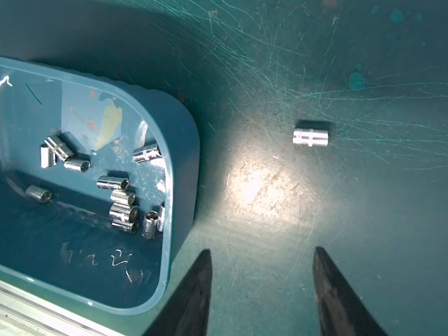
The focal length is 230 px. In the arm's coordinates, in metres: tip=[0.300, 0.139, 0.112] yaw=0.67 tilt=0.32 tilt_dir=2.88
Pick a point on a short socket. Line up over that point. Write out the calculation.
Short socket: at (75, 164)
Spot straight below the gripper: (287, 179)
Error right in the picture ≈ -0.203 m
Error up in the picture ≈ 0.000 m
Picture right, in the arm's axes = (cos(yaw), sin(yaw)) = (cos(0.67), sin(0.67)) = (0.784, 0.621)
Picture up, in the arm's axes = (-sin(yaw), cos(yaw)) = (-0.621, 0.784)
Move = error right × picture right + error up × picture up = -0.203 × (0.784, 0.621) + 0.000 × (-0.621, 0.784) = (-0.159, -0.126) m
Goal = tip + move = (0.300, 0.139) + (-0.159, -0.126) = (0.141, 0.013) m
Length of the move = √((-0.159)² + (-0.126)²) = 0.203 m
Lined up to begin with (within 0.02 m)? 0.203 ≥ 0.02, so no
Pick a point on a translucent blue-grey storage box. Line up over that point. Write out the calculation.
Translucent blue-grey storage box: at (1, 102)
Spot straight below the gripper: (287, 179)
Error right in the picture ≈ -0.287 m
Error up in the picture ≈ 0.053 m
Picture right, in the arm's axes = (cos(yaw), sin(yaw)) = (cos(0.67), sin(0.67)) = (0.784, 0.621)
Picture up, in the arm's axes = (-sin(yaw), cos(yaw)) = (-0.621, 0.784)
Move = error right × picture right + error up × picture up = -0.287 × (0.784, 0.621) + 0.053 × (-0.621, 0.784) = (-0.258, -0.137) m
Goal = tip + move = (0.300, 0.139) + (-0.258, -0.137) = (0.042, 0.002) m
Length of the move = √((-0.258)² + (-0.137)²) = 0.292 m
Lined up to begin with (within 0.02 m)? 0.292 ≥ 0.02, so no
